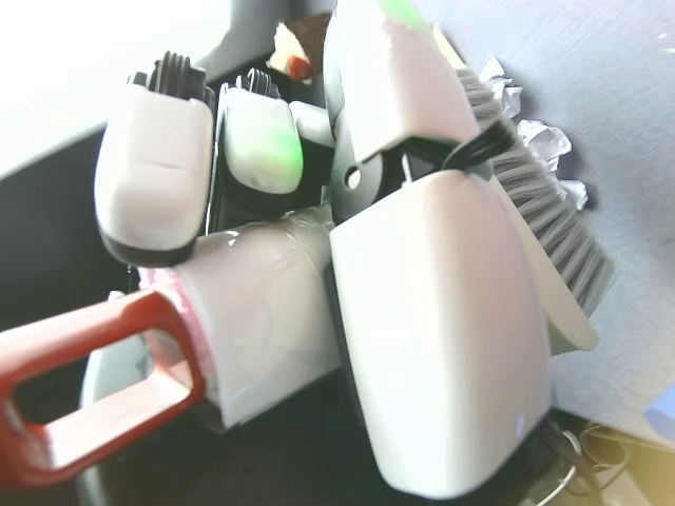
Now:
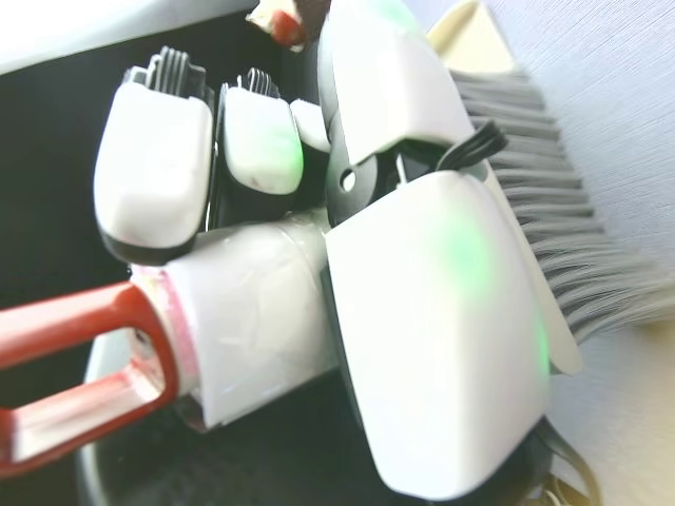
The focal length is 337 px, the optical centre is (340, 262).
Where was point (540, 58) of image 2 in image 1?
[486, 68]
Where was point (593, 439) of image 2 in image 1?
[588, 363]
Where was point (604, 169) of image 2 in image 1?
[542, 137]
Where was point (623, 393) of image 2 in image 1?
[597, 311]
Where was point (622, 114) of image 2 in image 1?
[544, 98]
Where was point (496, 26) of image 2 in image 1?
[454, 49]
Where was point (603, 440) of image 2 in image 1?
[595, 360]
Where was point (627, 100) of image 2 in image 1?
[545, 89]
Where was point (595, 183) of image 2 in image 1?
[538, 149]
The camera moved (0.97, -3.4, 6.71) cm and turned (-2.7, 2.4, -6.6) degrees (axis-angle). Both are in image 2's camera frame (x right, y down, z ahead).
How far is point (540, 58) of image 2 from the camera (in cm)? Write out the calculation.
In image 1: (486, 68)
Lens distortion: too large to triangulate
Depth ~ 15.9 cm
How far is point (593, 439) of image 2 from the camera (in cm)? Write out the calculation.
In image 1: (588, 363)
Lens distortion: too large to triangulate
Depth ~ 25.4 cm
